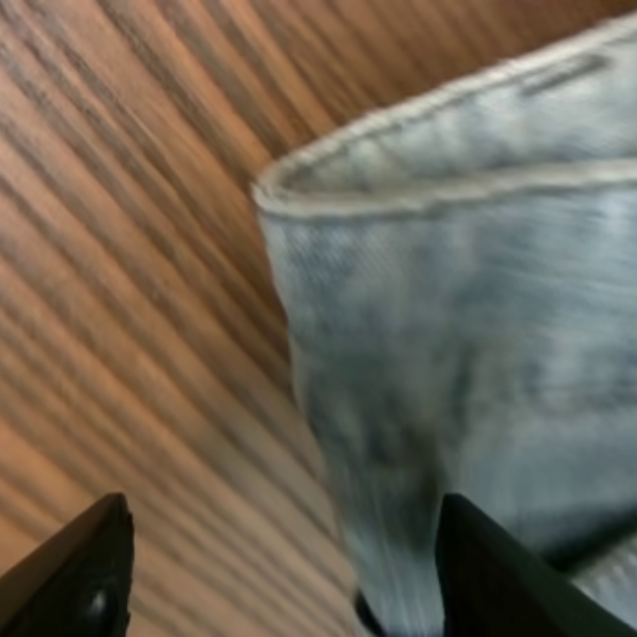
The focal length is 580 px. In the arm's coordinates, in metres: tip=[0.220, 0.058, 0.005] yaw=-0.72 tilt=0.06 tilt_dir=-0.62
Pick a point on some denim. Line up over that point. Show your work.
Denim: at (561, 237)
Where the gripper would land: (278, 446)
Gap right in the image ≈ 0.043 m
Gap up in the image ≈ 0.045 m
Image right, in the arm's axes = (cos(yaw), sin(yaw)) = (cos(-0.72), sin(-0.72)) = (0.752, -0.659)
Image up, in the arm's axes = (-sin(yaw), cos(yaw)) = (0.659, 0.752)
Move = gap right × image right + gap up × image up = 0.043 × (0.752, -0.659) + 0.045 × (0.659, 0.752) = (0.062, 0.006) m
Goal = tip + move = (0.220, 0.058) + (0.062, 0.006) = (0.282, 0.064) m
Length of the move = √(0.062² + 0.006²) = 0.062 m
Lined up before moving (within 0.02 m)? 0.062 ≥ 0.02, so no
